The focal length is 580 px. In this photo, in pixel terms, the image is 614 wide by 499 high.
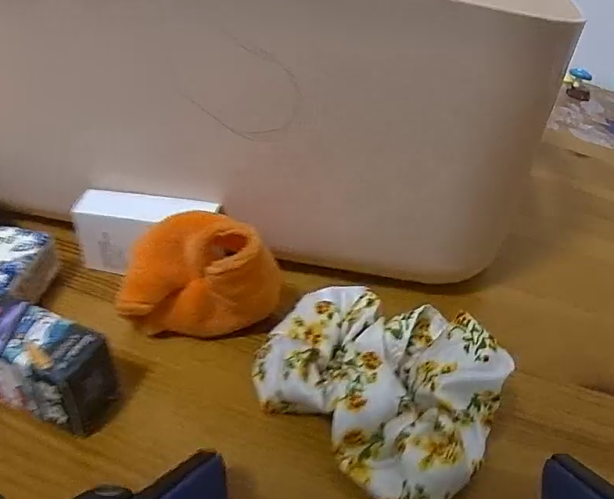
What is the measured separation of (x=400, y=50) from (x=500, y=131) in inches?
1.69

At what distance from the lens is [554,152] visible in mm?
359

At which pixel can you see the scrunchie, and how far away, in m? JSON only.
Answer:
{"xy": [389, 389], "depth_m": 0.155}

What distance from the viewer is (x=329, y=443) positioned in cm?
16.5

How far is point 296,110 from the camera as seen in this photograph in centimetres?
18.3

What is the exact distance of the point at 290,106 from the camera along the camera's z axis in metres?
0.182

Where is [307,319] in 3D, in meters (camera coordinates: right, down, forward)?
(0.000, 0.022, 0.184)

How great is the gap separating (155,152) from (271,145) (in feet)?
0.145

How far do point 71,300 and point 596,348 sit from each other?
0.204 meters

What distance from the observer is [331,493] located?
0.496 ft

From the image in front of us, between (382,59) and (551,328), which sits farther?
(551,328)

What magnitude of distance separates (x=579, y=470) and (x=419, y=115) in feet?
0.373

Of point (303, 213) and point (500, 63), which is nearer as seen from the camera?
point (500, 63)

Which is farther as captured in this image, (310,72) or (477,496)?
(310,72)

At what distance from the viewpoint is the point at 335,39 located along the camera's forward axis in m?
0.165

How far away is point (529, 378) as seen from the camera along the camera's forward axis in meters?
0.190

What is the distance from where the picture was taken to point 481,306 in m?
0.220

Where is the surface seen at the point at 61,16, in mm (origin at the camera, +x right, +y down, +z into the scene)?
(-86, -81, 178)
